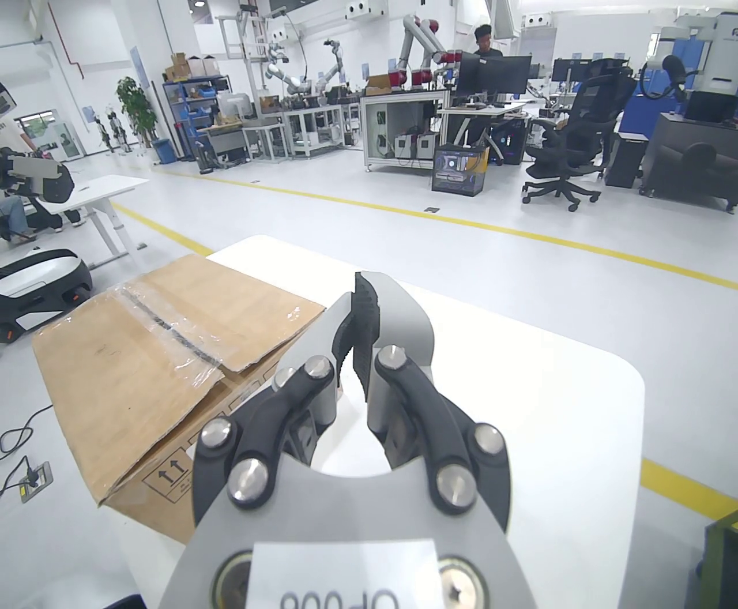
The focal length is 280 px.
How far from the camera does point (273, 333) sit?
0.282 metres

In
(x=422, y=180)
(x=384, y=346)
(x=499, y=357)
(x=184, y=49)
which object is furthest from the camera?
(x=184, y=49)

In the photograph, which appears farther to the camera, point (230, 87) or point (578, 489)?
point (230, 87)

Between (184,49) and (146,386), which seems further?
(184,49)

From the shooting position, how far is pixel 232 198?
3371 millimetres

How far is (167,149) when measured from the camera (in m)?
4.959

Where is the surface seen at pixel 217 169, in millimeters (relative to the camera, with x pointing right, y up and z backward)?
(-2437, 2157, -4741)

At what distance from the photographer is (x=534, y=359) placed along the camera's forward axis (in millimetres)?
417

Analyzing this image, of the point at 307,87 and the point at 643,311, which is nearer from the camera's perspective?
the point at 643,311

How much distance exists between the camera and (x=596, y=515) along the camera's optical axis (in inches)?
9.99

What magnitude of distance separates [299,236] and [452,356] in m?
2.105

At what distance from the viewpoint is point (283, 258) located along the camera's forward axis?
0.771m

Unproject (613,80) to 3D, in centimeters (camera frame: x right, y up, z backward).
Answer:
(179.1, 148.5, -169.3)

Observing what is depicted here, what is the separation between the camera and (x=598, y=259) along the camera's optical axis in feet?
5.527

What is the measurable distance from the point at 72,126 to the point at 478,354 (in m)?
7.839

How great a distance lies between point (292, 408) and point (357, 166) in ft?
14.652

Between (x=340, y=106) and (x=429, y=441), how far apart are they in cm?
569.1

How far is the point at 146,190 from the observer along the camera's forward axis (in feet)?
13.351

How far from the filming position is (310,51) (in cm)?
506.8

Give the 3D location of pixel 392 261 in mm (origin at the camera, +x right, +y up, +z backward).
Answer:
(234, 222, -1904)

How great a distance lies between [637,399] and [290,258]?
0.748m

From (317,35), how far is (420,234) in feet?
18.283

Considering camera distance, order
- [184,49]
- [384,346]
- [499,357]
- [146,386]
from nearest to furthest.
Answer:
[384,346], [146,386], [499,357], [184,49]
